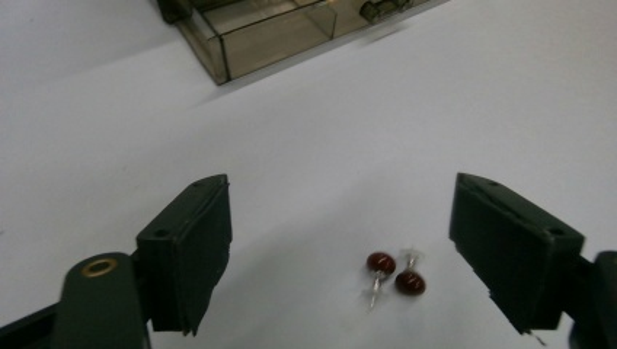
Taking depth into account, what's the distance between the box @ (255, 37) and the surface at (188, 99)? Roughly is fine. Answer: Roughly 5 cm.
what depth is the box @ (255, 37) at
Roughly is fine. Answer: Depth: 16 cm.
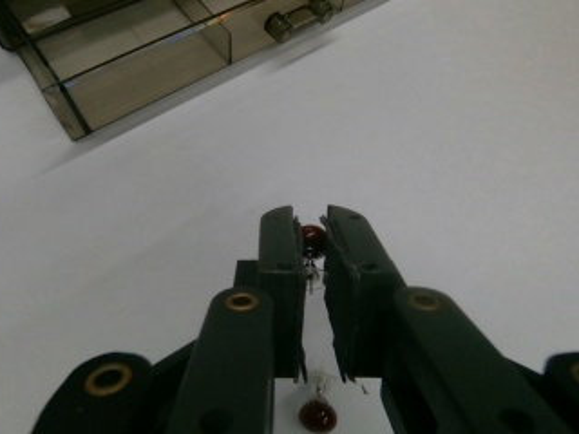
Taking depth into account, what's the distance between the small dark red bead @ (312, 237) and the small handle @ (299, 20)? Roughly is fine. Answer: Roughly 13 cm.
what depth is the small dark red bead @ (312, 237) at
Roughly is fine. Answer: Depth: 10 cm.
